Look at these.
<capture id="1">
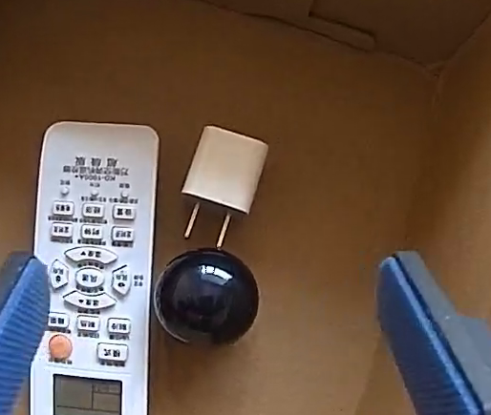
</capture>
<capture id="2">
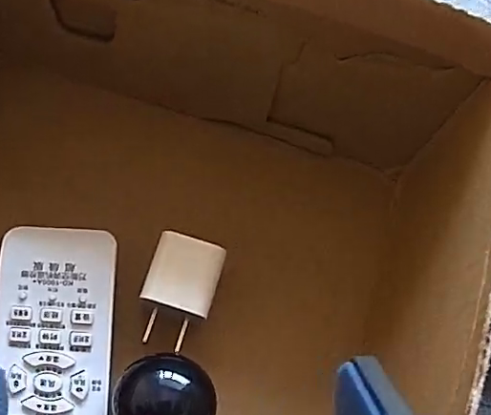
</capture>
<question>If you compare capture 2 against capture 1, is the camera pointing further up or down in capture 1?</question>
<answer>down</answer>
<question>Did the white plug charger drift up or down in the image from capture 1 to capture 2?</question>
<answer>down</answer>
